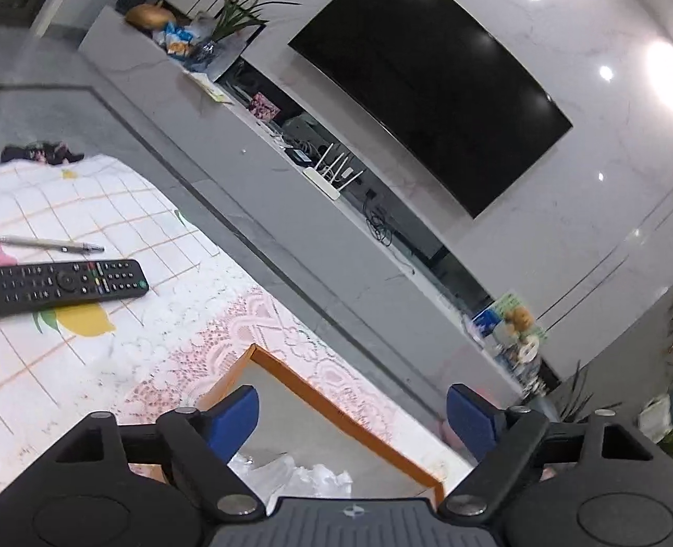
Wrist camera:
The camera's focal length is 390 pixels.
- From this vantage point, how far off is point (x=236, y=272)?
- Depth: 0.54 m.
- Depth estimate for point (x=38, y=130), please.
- About 0.97 m from the camera.
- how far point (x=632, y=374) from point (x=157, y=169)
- Straight line: 2.80 m.
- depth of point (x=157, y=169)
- I'd say 1.40 m.
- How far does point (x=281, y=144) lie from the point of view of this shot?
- It's roughly 1.71 m from the lens.
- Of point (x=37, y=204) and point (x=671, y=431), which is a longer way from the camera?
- point (x=671, y=431)
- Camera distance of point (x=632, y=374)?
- I'd say 1.86 m.
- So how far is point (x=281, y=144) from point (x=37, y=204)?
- Best guess: 1.48 m.
